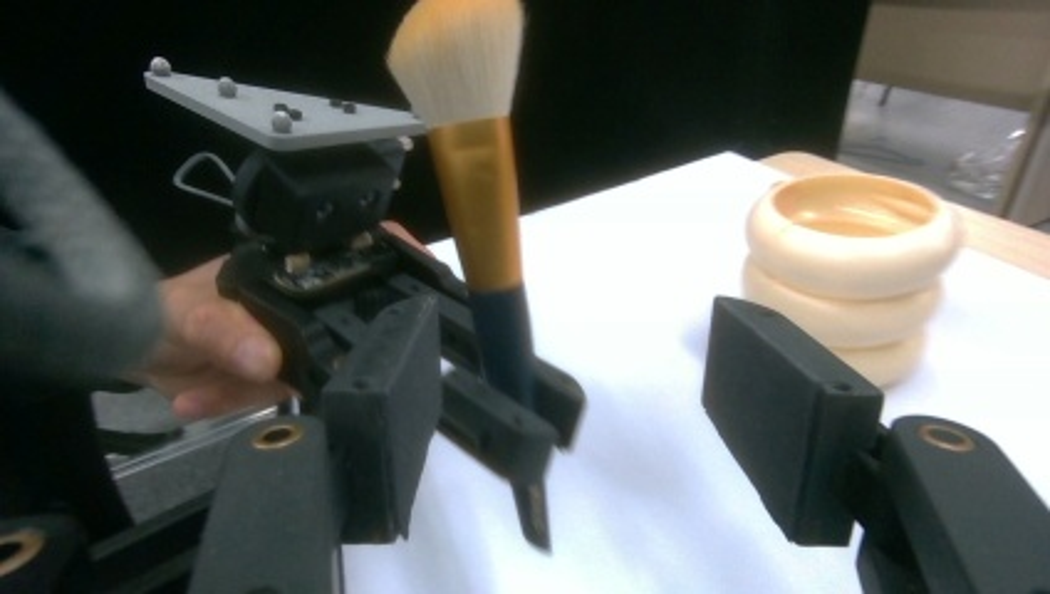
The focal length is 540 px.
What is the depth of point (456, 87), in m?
0.130
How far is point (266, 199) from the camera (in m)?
0.177
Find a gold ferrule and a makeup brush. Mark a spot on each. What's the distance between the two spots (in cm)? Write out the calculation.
Gold ferrule: pixel (471, 144), depth ~ 13.8 cm
Makeup brush: pixel (461, 97), depth ~ 13.2 cm
Difference across the image ~ 1.0 cm
Depth difference = 13.8 - 13.2 = 0.6 cm
Distance = sqrt(difference across the image**2 + depth difference**2) = sqrt(1.0**2 + 0.6**2) = 1.2 cm
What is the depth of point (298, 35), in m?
0.741
